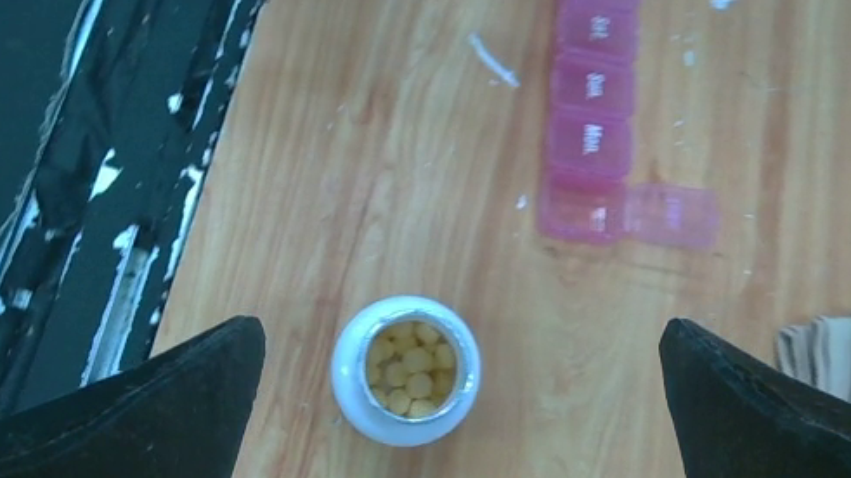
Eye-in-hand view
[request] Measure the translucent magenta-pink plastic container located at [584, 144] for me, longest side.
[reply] 3.9 centimetres
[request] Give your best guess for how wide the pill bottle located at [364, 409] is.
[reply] 4.8 centimetres
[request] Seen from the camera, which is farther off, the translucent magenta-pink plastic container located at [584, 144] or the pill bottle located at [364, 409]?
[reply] The translucent magenta-pink plastic container
